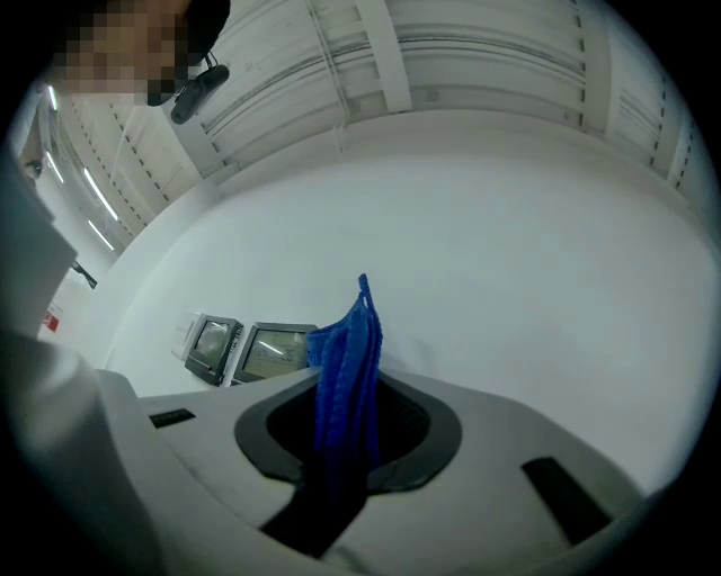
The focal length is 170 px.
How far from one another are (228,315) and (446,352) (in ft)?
0.935

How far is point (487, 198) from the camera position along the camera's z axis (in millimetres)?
203

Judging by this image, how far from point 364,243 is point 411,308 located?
0.111 m

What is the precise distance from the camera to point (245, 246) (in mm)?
337

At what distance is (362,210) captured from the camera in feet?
0.904

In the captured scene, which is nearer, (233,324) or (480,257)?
(480,257)

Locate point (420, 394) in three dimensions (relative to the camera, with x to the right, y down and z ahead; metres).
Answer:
(0.028, 0.051, 0.069)

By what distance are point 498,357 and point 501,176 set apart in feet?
1.105

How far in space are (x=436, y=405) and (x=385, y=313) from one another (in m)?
0.094

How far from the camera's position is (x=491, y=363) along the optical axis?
10.1 centimetres

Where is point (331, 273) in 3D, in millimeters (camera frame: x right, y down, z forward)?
(-35, -14, 200)

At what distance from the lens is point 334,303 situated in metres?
0.171

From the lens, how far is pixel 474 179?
24.7 centimetres

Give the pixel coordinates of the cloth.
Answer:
(347, 371)

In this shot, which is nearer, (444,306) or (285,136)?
(444,306)

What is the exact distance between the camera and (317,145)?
0.784 metres

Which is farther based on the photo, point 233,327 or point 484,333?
point 233,327

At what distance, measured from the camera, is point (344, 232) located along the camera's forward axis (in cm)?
24.8
